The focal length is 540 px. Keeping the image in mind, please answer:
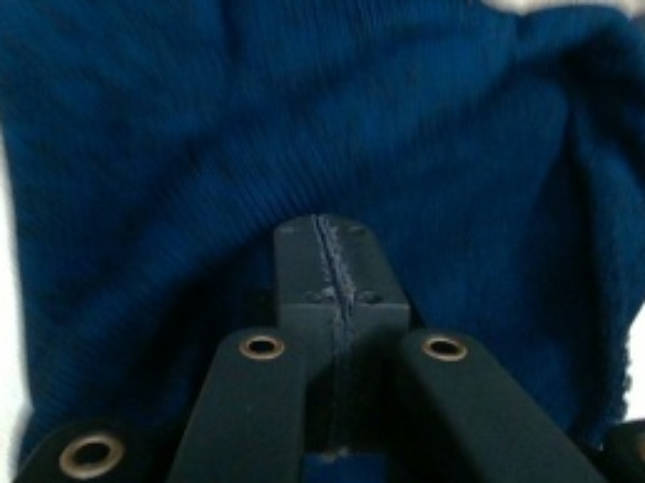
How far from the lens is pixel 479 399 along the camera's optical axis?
0.214 feet

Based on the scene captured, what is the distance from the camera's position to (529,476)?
0.175 ft

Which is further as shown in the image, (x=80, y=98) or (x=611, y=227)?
(x=611, y=227)

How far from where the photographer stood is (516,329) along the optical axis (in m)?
0.179

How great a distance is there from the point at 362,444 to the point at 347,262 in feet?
0.106

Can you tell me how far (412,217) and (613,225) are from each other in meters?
0.063

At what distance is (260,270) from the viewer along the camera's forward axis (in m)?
0.158

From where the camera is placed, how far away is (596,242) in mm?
179

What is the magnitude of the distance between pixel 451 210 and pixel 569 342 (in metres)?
0.055

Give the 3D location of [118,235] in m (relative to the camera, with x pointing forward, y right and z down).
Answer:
(0.158, -0.062, -0.002)

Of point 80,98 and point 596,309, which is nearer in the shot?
point 80,98

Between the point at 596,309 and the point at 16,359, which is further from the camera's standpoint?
the point at 596,309

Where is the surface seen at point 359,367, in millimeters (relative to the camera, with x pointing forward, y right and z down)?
(87, 6, 20)

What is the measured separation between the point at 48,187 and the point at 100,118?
2.6cm

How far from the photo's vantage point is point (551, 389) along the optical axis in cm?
17.7

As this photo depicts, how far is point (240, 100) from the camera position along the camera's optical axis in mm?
166

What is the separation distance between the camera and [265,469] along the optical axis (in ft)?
0.172

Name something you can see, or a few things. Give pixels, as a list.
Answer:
- blue garment [242, 115]
